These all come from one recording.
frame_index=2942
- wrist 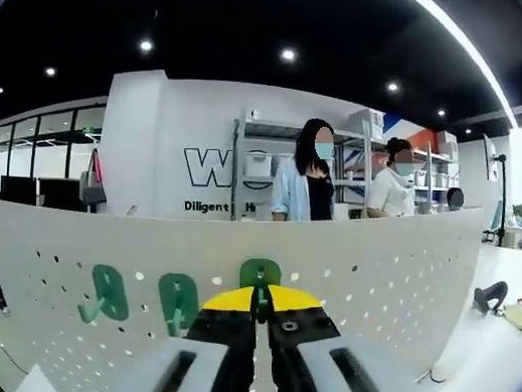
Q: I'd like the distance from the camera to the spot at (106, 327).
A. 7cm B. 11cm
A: B
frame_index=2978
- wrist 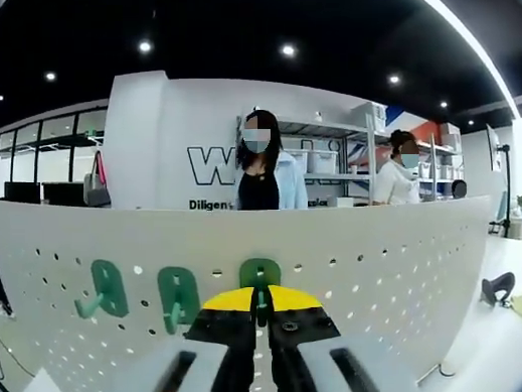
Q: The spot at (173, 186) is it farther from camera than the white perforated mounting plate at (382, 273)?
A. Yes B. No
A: A
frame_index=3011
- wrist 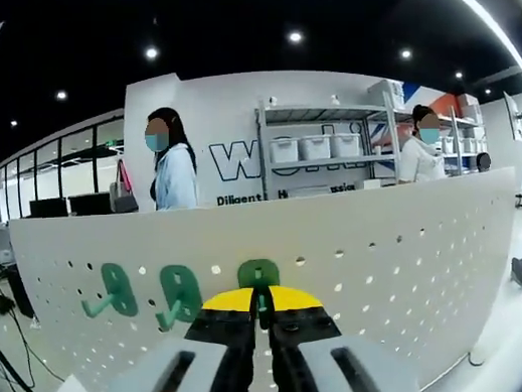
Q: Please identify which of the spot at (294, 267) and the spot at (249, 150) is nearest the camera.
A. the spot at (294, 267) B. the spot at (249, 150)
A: A
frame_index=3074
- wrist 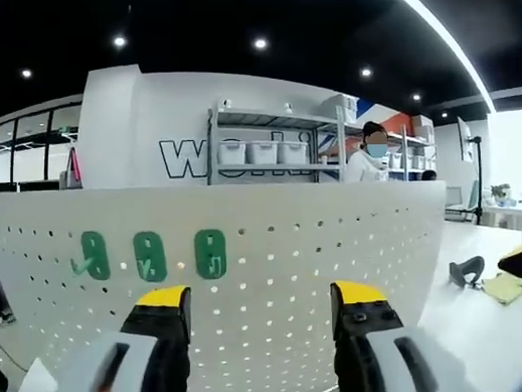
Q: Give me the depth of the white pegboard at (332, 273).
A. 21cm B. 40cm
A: A
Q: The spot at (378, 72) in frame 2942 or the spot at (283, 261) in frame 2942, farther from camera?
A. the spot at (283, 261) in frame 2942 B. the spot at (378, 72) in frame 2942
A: B
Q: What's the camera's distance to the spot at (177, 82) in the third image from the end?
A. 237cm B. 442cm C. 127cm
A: A
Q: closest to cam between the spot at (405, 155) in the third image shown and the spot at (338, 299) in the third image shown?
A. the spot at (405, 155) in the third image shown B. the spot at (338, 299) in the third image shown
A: B
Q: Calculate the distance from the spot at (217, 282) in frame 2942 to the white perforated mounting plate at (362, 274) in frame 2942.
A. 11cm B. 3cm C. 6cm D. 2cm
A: A
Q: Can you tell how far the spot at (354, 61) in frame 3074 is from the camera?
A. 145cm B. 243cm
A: B
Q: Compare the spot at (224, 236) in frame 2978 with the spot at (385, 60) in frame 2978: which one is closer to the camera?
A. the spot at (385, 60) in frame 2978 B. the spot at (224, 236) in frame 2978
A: B
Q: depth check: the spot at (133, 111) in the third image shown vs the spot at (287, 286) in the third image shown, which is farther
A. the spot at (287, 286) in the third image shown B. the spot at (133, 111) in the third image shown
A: B
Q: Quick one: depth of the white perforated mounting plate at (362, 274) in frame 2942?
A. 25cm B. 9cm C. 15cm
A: C
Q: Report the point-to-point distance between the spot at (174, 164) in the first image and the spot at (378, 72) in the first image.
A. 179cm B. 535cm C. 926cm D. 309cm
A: D
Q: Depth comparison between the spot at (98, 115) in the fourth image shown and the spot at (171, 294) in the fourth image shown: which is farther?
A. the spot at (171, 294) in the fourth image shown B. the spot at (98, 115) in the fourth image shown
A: B
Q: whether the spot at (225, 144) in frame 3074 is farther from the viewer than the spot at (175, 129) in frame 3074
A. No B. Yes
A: A
